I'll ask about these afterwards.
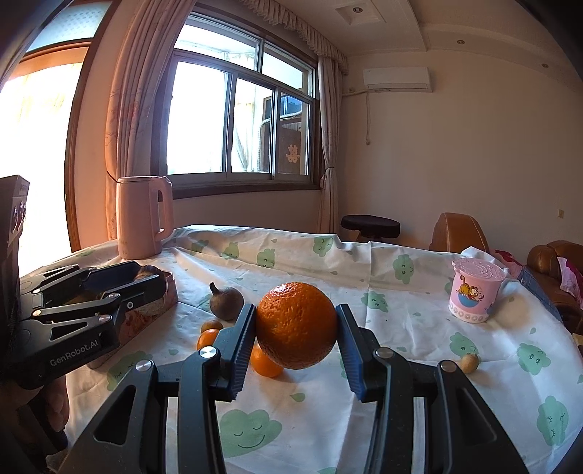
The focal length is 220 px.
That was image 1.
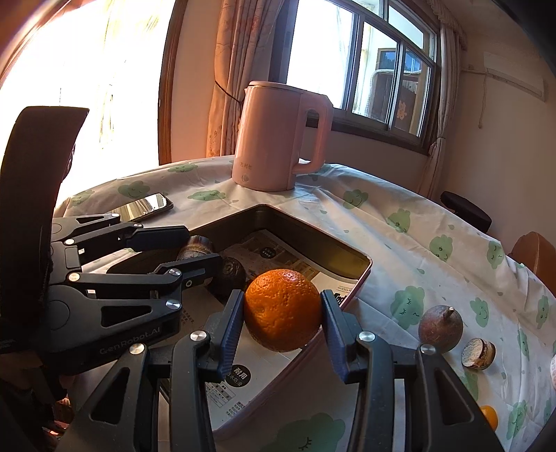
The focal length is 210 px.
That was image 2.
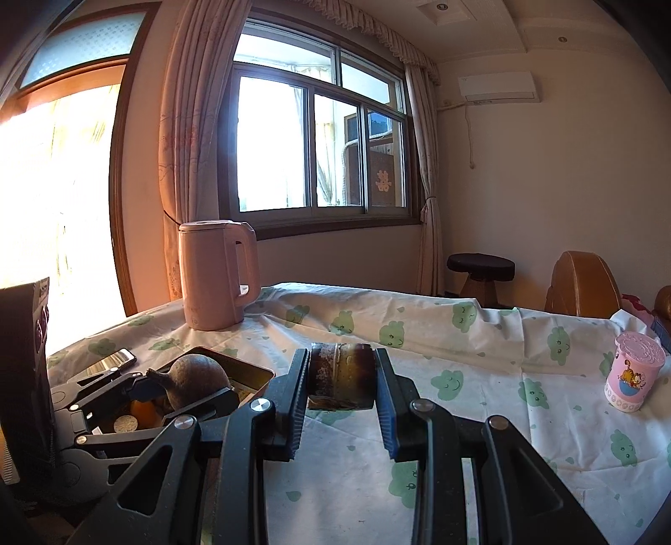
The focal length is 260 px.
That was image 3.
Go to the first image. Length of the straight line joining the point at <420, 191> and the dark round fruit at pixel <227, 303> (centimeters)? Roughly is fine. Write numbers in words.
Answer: Two hundred forty-two centimetres.
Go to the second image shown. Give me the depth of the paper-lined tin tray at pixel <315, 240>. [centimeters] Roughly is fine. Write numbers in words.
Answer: Twenty-three centimetres.
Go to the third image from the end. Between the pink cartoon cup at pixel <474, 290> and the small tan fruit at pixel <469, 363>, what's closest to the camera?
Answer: The small tan fruit.
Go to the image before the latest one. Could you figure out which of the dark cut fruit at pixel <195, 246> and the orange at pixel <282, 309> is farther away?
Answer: The dark cut fruit.
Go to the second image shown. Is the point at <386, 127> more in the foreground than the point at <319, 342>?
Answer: No.
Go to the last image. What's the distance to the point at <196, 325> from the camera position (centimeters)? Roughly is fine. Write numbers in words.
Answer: Forty-seven centimetres.
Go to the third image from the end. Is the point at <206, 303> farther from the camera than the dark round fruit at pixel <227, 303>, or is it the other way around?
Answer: The point at <206, 303>.
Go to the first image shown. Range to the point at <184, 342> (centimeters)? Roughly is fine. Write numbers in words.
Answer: Twenty-four centimetres.
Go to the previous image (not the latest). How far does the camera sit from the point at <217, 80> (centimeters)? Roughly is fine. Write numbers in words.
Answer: Seventy-five centimetres.
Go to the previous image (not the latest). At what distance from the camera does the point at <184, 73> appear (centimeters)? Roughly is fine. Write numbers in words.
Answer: Sixty-nine centimetres.
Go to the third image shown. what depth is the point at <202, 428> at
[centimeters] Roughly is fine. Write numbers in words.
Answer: Seven centimetres.
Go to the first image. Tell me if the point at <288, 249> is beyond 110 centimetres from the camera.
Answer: No.
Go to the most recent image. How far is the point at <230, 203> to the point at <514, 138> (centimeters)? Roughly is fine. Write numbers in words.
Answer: Two hundred forty-one centimetres.
